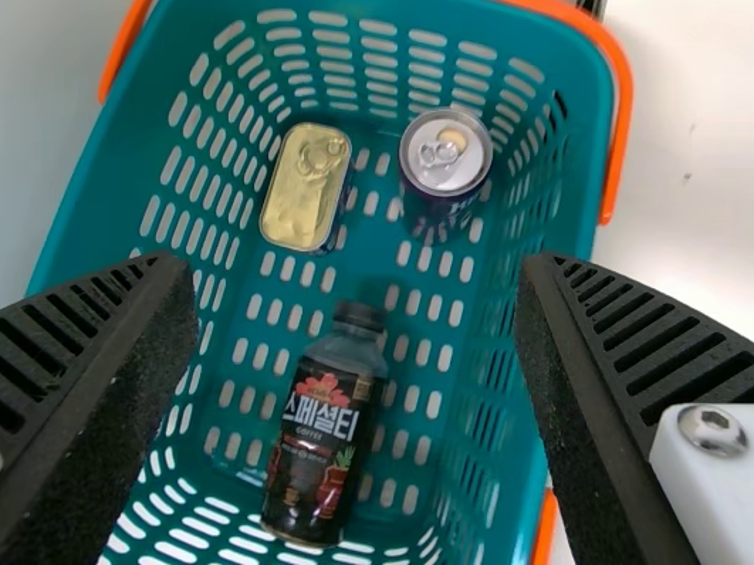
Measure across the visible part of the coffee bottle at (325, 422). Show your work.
Real size: about 6.3 cm
Opposite edges: (283, 411), (370, 435)
Apparent size = sqrt((370 - 283)^2 + (435 - 411)^2) = 90 px
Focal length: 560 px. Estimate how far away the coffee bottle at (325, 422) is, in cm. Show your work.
Depth = focal length * real size / apparent size = 560 * 6.3 / 90 = 39.2 cm
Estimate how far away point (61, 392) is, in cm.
7.6
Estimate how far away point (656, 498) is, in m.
0.064
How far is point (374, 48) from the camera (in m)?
0.395
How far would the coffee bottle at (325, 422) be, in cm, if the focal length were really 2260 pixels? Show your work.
Depth = focal length * real size / apparent size = 2260 * 6.3 / 90 = 158.2 cm
